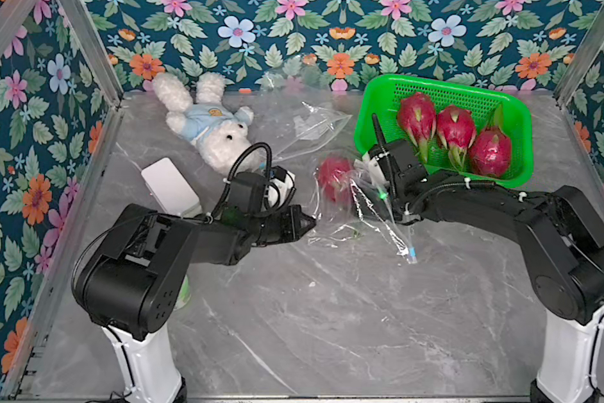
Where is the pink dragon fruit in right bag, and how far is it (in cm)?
(456, 126), 103.9 cm
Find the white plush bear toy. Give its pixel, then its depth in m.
(202, 117), 1.054 m
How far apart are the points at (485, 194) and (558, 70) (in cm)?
74.0
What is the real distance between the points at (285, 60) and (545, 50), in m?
0.65
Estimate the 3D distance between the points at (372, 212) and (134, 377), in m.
0.45
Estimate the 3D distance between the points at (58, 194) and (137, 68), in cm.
35.8
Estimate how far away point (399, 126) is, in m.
1.11
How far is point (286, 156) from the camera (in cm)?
102.1
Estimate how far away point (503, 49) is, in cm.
115.7
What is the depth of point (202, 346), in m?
0.84
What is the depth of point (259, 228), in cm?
83.3
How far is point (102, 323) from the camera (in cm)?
52.5
